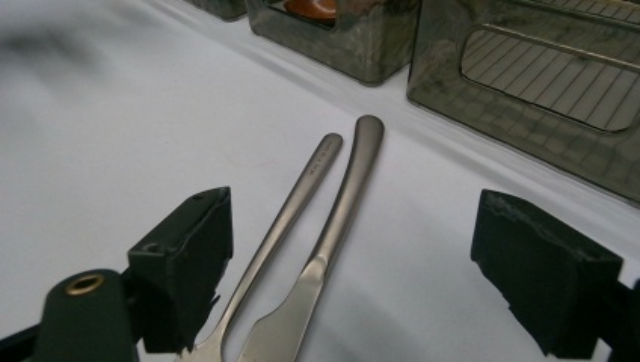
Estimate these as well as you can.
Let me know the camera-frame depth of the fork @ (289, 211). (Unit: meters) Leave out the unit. 0.167
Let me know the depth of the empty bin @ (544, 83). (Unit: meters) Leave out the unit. 0.227
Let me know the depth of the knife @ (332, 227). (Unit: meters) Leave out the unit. 0.158
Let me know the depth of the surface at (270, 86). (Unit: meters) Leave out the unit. 0.245
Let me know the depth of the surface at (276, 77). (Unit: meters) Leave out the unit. 0.253
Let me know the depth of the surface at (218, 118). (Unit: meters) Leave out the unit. 0.224
